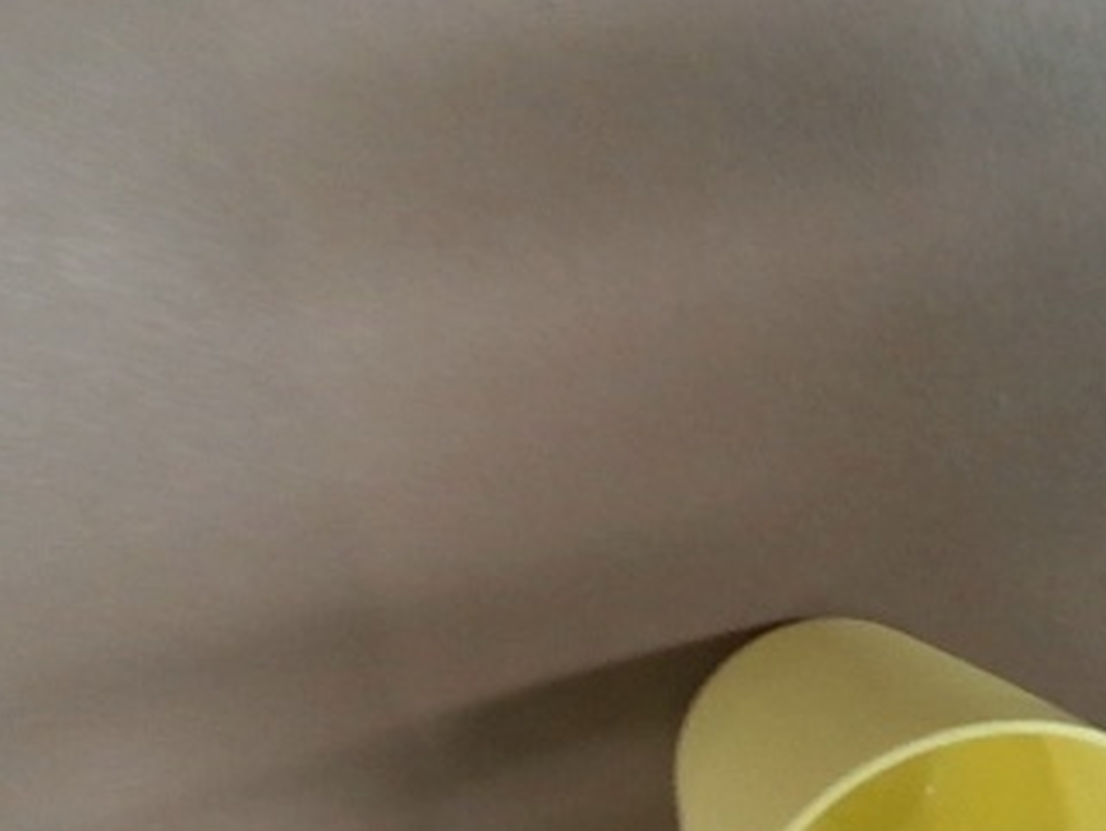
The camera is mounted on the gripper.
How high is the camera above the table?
9.2 inches

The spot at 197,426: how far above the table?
0.0 inches

